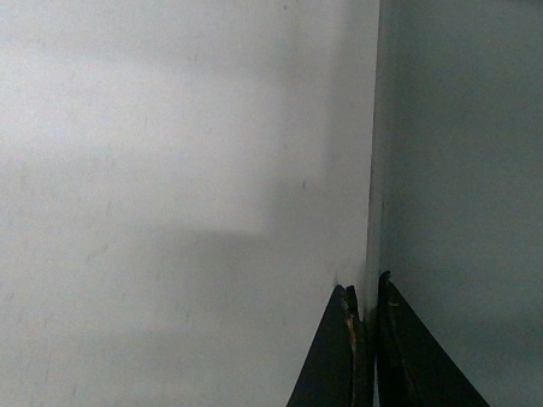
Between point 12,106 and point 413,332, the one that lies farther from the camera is point 12,106.
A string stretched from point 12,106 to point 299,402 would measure 3 inches.
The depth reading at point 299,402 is 3 inches.
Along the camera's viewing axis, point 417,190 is 4 inches out.
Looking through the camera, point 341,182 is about 4 inches away.
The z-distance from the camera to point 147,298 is 4 inches.
